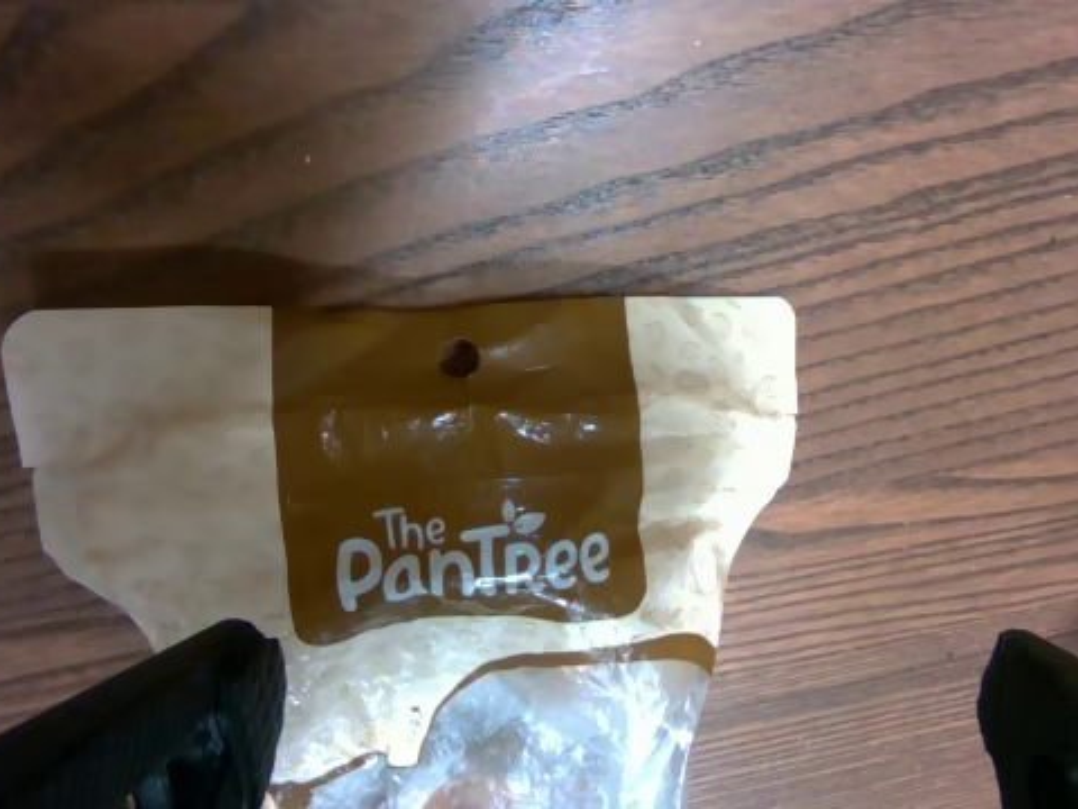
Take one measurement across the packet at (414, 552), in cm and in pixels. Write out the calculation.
Actual span ~ 13.8 cm
Endpoints: (50, 552), (733, 552)
Apparent span = 733 - 50 = 683 px
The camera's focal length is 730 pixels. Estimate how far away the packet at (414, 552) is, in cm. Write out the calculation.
Depth = focal length * actual span / apparent span = 730 * 13.8 / 683 = 14.7 cm
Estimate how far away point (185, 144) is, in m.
0.130
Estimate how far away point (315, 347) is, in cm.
13.5
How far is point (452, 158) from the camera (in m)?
0.141
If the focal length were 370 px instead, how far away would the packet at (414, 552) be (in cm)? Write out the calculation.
Depth = focal length * actual span / apparent span = 370 * 13.8 / 683 = 7.5 cm
